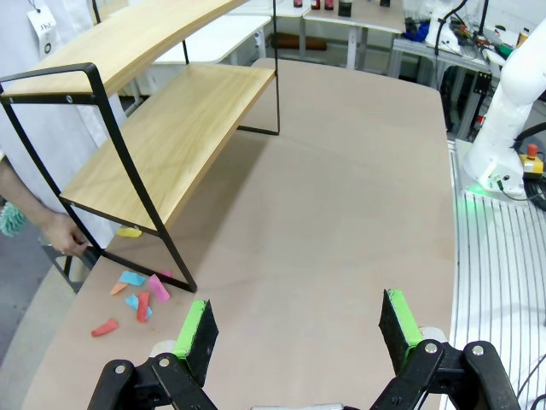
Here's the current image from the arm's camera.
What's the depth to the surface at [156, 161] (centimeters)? about 40.5cm
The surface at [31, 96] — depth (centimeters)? about 21.7cm
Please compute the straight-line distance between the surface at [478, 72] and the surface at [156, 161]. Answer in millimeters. about 1895mm
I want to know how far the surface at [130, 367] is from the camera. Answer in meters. about 0.089m
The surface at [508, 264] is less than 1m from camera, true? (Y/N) Y
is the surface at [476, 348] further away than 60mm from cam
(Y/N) Y
